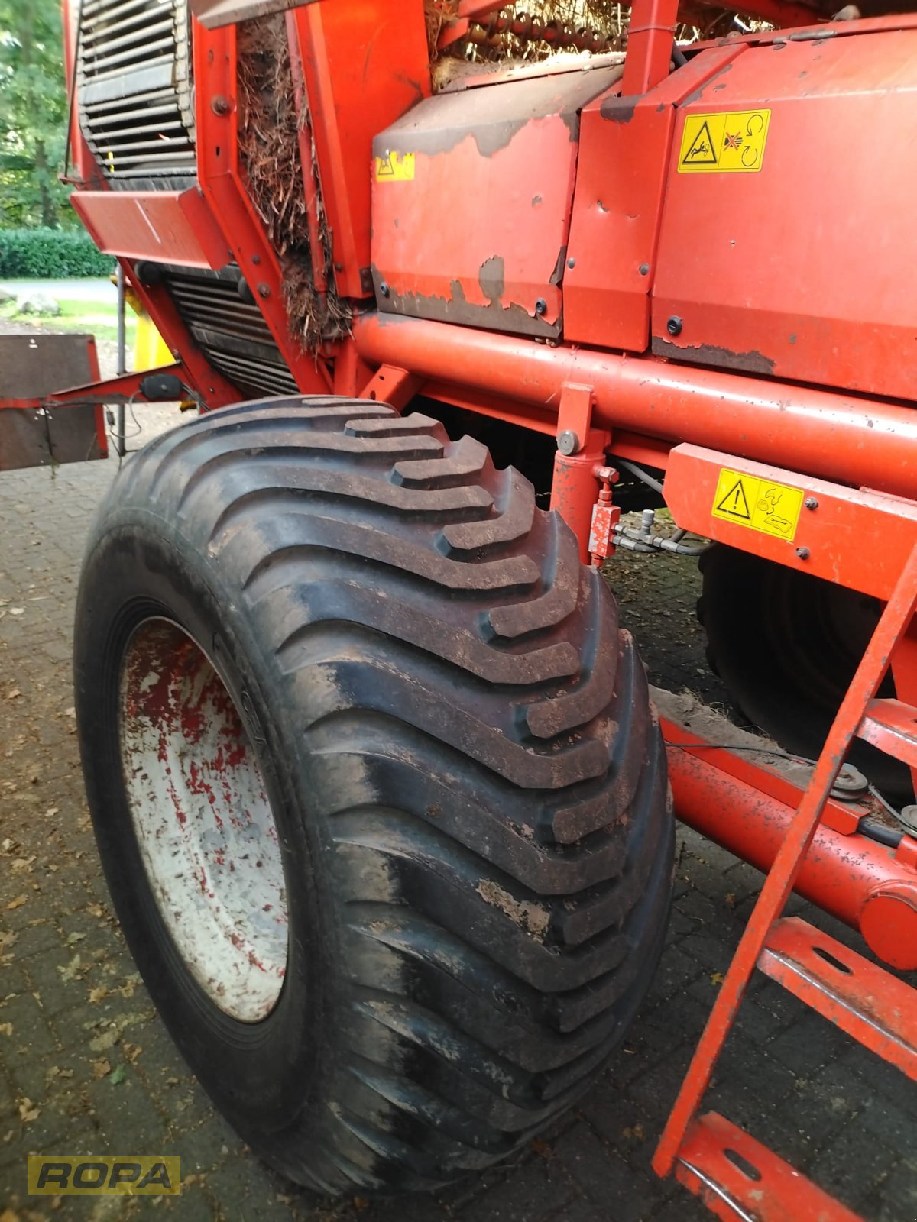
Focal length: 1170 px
Length of the red metal panel at (623,207)? A rough figure will do.
0.5 meters

how far away is the red metal panel at (623,207) from the rusty wheel rim at (205,819)
A rough figure will do.
1.4 meters

Length of the rusty wheel rim at (205,819) (longest side)? A rough figure will do.
0.8 meters

Distance of the red metal panel at (623,207) from the lens? A rough figure will do.
2.1 meters

What distance is the rusty wheel rim at (205,819) from the camera at? A rough figure will do.
2.3 meters

